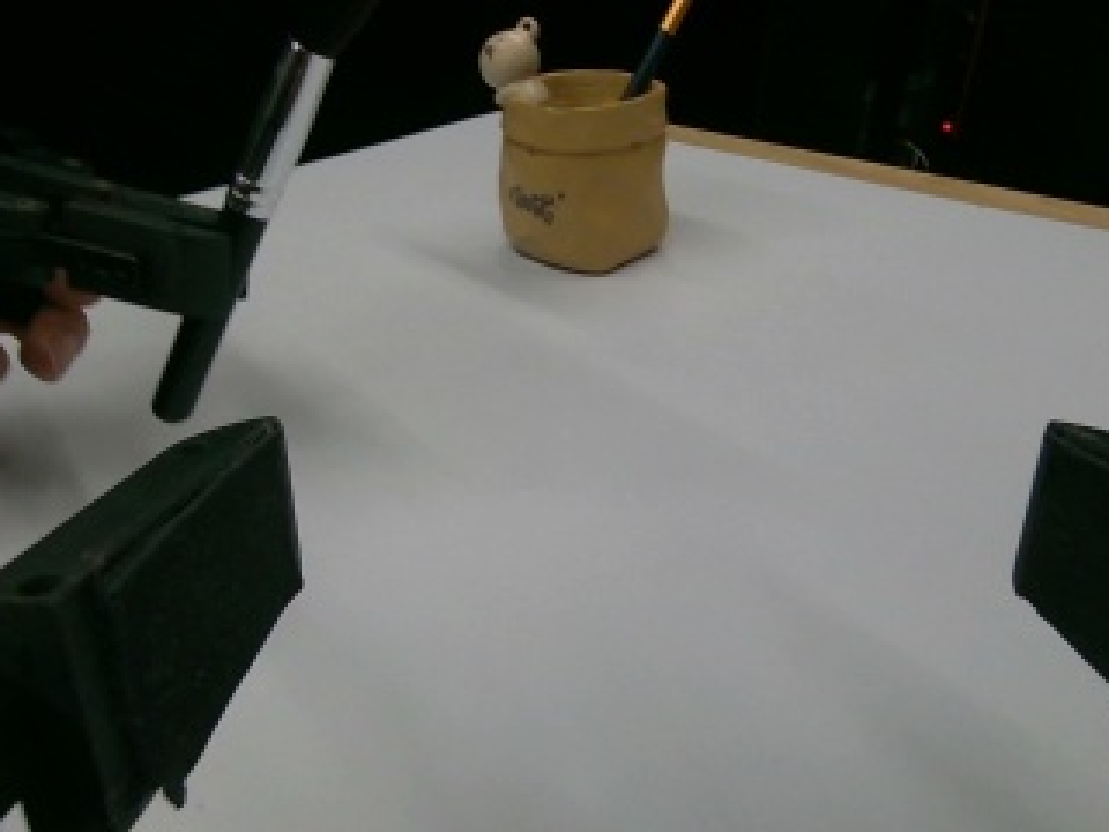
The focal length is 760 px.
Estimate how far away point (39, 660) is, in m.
0.056
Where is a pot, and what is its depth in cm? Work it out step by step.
Position in the image: (583, 164)
Edge pixels: (500, 162), (663, 162)
Span in the image = 663 - 500 = 163 px
Real span ≈ 7.6 cm
Depth = focal length · real span / span in the image = 760 · 7.6 / 163 = 35.4 cm
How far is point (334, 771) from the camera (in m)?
0.159
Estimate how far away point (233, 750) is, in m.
0.165
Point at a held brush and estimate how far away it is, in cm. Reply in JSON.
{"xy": [272, 140], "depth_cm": 19.0}
